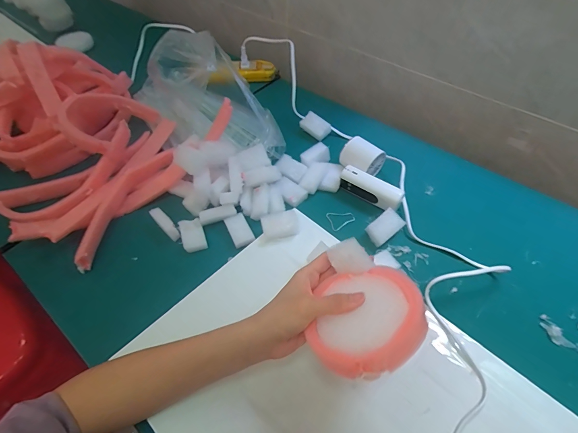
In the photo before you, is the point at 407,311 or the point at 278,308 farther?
the point at 278,308

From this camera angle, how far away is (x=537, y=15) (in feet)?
1.599

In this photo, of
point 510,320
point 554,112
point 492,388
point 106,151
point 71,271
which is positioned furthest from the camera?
point 554,112

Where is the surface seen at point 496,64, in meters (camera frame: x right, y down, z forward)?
(0.365, -0.267, 0.562)

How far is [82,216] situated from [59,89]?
0.273 metres

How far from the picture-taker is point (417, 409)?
0.324 metres

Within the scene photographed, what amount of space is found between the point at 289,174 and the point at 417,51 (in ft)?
1.255

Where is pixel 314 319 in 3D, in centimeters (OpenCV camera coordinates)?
(2.3, 9.1, 28.5)

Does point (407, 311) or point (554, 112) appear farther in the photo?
point (554, 112)

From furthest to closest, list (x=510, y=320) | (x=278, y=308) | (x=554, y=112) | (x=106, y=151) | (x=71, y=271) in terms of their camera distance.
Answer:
(x=554, y=112) > (x=106, y=151) > (x=71, y=271) > (x=510, y=320) > (x=278, y=308)

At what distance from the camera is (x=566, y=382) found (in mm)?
343

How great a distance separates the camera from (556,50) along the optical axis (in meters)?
0.496

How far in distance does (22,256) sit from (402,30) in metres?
0.753

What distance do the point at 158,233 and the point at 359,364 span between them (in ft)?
1.076

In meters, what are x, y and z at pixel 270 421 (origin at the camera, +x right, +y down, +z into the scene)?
(-0.019, 0.209, 0.327)

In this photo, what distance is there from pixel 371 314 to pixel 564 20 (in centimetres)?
53.7

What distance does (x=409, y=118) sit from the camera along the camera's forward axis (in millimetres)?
725

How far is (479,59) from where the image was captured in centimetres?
57.5

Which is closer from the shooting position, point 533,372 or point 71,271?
point 533,372

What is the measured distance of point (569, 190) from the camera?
59.8 cm

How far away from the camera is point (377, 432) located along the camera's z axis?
1.032 feet

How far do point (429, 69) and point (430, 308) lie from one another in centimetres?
48.8

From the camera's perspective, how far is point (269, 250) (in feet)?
1.465
